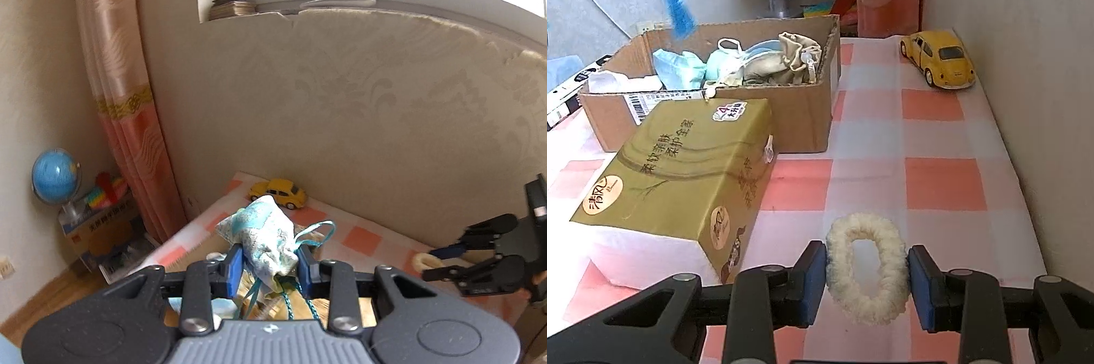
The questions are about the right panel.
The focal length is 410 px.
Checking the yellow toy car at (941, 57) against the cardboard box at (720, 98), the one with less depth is the cardboard box.
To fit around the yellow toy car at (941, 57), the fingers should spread 4.9 cm.
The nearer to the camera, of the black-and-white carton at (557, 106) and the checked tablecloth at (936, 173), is the checked tablecloth.
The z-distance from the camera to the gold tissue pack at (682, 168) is 21.4 cm.
